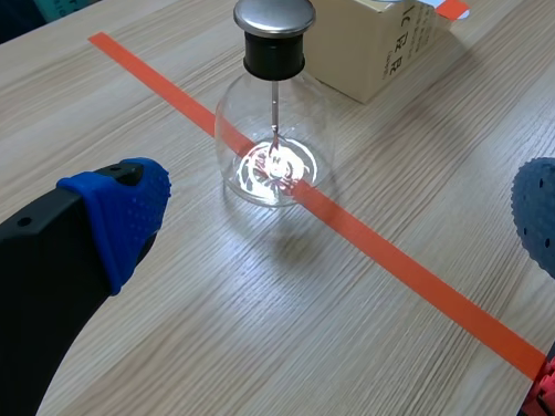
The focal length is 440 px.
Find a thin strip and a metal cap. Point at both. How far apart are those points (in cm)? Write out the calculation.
Thin strip: pixel (504, 341), depth: about 28.8 cm
Metal cap: pixel (275, 14), depth: about 25.4 cm
Offset across the image: about 25.5 cm
Depth offset = 28.8 - 25.4 = 3.4 cm
Straight-line distance = sqrt(offset across the image^2 + depth offset^2) = sqrt(25.5^2 + 3.4^2) = 25.7 cm
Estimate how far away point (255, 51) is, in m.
0.26
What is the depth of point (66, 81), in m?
0.44
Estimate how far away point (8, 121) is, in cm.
40.7
